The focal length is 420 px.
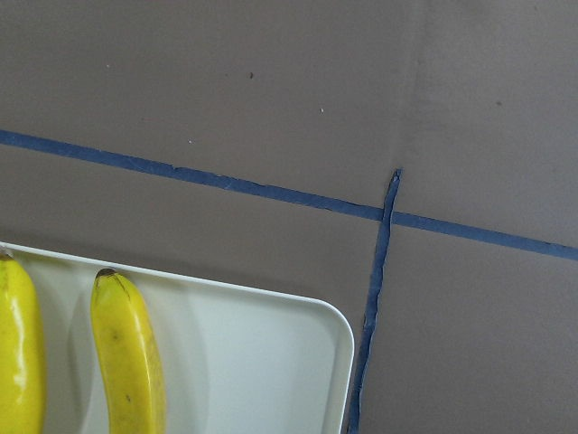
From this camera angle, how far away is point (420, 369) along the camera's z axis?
0.325 meters

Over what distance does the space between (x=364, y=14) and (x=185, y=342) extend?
290mm

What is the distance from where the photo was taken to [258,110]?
32.4 cm

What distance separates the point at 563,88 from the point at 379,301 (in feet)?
0.791

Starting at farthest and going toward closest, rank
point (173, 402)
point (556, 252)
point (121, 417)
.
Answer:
point (556, 252) > point (173, 402) > point (121, 417)

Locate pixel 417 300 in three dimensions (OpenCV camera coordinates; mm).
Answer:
(100, 63, 328)

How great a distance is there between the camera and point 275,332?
310 mm

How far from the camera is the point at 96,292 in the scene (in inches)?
10.75

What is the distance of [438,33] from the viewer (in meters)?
0.345

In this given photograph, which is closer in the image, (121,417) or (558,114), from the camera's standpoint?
(121,417)

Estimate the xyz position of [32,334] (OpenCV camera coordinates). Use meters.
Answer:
(-0.165, 0.074, 0.269)

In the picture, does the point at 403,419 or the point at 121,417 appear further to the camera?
the point at 403,419

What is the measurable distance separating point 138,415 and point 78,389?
0.062 m

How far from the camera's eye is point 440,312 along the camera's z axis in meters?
0.330

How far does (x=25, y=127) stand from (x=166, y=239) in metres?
0.129

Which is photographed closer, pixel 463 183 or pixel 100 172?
pixel 100 172

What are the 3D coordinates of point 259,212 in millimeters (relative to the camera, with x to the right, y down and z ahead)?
(-23, -6, 319)

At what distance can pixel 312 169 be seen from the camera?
1.069 feet

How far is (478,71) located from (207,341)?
304 mm

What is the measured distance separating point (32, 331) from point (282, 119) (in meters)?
0.226

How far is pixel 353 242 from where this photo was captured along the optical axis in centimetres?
32.5

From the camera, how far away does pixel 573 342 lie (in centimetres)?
34.2

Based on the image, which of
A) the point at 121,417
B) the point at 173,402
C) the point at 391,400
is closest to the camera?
the point at 121,417
